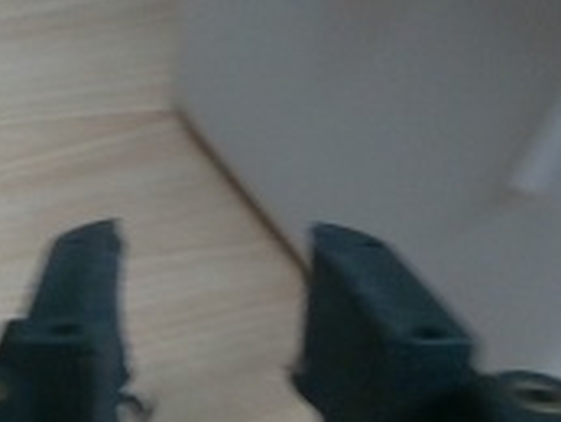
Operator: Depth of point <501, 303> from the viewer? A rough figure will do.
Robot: around 13 cm
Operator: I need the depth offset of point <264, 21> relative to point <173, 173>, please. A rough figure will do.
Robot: around -4 cm
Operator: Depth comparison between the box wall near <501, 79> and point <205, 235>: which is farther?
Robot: point <205, 235>
